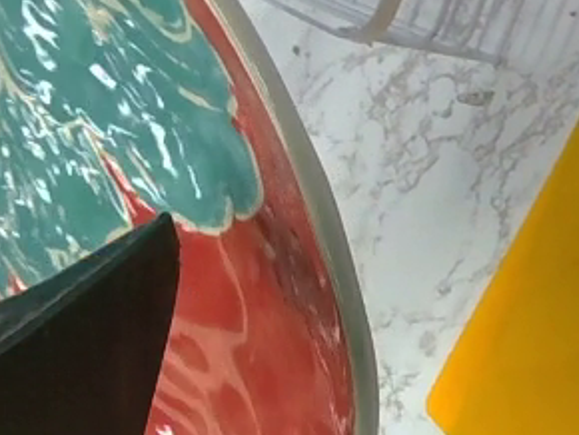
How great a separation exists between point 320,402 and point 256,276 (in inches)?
1.07

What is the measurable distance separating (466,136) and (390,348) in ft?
0.412

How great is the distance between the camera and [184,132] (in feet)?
0.530

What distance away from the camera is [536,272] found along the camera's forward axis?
0.363m

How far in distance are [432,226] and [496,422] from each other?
112 millimetres

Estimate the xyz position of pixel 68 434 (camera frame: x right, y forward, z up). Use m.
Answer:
(-0.028, 0.109, -0.027)

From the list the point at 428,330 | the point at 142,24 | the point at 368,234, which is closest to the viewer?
the point at 142,24

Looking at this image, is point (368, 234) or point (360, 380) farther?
point (368, 234)

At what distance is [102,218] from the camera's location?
206mm

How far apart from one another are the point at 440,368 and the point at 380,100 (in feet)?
0.547

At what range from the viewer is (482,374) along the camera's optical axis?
1.241ft

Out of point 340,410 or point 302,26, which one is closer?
point 340,410

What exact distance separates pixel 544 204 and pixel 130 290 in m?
0.279

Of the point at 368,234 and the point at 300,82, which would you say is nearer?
the point at 368,234

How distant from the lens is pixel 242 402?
177mm

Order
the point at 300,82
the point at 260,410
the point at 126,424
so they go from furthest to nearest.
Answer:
the point at 300,82, the point at 260,410, the point at 126,424

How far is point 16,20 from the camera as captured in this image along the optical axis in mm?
194

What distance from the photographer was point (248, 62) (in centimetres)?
12.7

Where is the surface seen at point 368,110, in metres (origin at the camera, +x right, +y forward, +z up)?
(0.050, 0.486, 0.067)

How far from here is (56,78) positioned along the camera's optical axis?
19.4 centimetres

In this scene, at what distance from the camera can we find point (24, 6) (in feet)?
0.616

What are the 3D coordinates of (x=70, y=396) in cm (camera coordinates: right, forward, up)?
(-2.8, 10.9, -2.3)
